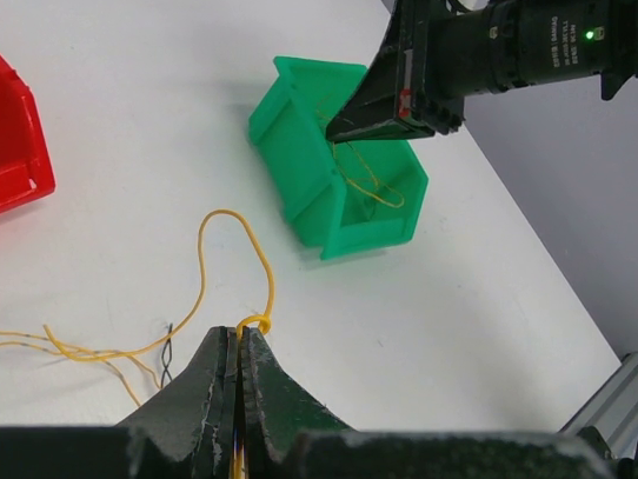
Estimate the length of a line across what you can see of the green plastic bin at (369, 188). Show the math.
True span ≈ 19.8 cm
Opposite edges: (277, 57), (384, 247)
Span in the image = sqrt((384 - 277)^2 + (247 - 57)^2) = 218 px
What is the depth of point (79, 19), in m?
0.47
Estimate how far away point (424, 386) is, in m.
0.47
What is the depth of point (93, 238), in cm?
38.0
